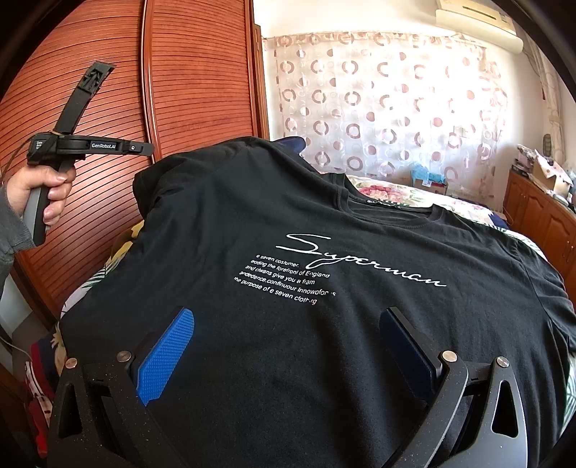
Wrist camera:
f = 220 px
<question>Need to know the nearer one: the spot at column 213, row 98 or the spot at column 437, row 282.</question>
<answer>the spot at column 437, row 282</answer>
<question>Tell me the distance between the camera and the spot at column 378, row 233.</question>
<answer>27.7 cm</answer>
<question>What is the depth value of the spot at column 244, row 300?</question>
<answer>20.8 cm</answer>
